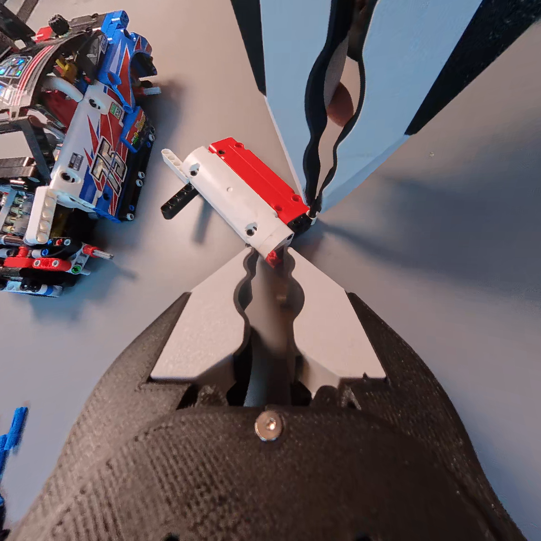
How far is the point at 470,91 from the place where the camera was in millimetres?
164

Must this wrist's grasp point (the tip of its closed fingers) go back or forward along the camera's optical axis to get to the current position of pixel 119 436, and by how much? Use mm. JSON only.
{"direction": "back", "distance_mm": 101}

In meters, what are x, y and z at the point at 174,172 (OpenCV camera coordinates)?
(-0.083, -0.085, 0.196)

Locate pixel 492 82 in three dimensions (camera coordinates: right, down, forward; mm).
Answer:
(159, -135, 163)

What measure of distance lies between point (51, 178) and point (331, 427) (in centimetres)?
21.4

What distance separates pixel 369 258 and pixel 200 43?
282 millimetres

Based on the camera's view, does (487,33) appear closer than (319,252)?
Yes

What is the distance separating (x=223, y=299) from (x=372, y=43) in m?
0.10

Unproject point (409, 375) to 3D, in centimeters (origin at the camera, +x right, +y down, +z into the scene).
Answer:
(4.0, 3.0, 6.5)

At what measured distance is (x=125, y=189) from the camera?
0.628 ft

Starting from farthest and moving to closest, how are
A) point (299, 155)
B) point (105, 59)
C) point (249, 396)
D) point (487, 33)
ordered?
1. point (105, 59)
2. point (249, 396)
3. point (299, 155)
4. point (487, 33)

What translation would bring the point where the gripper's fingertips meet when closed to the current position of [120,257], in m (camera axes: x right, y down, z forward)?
(-0.119, 0.004, 0.028)

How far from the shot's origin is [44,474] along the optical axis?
14.4 cm

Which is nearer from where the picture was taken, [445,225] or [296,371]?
[296,371]

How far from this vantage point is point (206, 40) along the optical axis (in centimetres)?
23.6

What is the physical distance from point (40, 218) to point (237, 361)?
17.1cm

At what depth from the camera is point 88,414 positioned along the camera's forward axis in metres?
0.06

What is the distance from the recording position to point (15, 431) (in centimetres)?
15.2

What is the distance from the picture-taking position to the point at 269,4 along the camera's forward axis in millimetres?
74

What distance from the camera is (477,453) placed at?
0.361ft

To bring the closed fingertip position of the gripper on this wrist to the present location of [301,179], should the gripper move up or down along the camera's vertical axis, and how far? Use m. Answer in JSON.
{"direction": "up", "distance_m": 0.034}

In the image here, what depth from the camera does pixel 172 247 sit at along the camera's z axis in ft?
0.57

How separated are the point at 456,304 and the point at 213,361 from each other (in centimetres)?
13.8

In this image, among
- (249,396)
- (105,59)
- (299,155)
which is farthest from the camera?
(105,59)

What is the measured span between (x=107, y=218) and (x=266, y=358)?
0.18m

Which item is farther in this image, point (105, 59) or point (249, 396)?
point (105, 59)

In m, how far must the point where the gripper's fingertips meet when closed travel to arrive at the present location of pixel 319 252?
0.03
